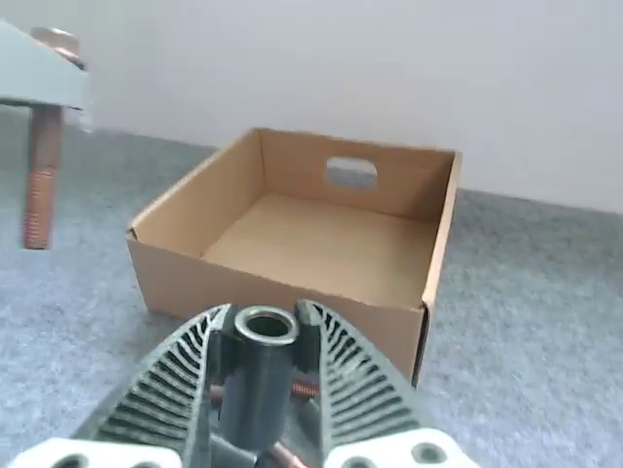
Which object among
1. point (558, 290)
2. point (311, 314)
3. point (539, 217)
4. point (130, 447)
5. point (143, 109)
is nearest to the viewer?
point (130, 447)

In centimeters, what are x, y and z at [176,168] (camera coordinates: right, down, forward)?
(-15.1, -6.9, 51.9)

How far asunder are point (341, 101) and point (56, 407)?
1.103 ft

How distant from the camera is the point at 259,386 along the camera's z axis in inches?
4.34

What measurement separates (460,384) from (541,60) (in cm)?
26.4

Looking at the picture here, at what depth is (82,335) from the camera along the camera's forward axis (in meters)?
0.306

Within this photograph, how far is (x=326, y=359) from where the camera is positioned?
0.100 meters

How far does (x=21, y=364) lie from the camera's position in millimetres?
285

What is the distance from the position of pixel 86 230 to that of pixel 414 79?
331mm

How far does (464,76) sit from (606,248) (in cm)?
18.2

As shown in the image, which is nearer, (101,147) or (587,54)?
(587,54)

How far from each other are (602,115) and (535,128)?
0.159ft

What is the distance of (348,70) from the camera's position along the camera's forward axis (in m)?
0.413

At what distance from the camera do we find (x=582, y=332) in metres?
0.283

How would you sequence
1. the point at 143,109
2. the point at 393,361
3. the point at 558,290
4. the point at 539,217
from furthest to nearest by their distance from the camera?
the point at 143,109 → the point at 539,217 → the point at 558,290 → the point at 393,361

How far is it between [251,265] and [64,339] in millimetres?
138

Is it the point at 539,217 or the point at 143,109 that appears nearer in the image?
the point at 539,217

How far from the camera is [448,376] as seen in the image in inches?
10.19

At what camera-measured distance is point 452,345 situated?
279 mm

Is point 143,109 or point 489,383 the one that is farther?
point 143,109

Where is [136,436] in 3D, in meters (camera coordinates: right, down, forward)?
(-0.029, 0.036, 0.077)

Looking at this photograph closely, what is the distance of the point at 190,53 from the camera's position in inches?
18.10

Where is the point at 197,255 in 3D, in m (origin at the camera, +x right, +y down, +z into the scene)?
(-0.084, 0.022, 0.343)
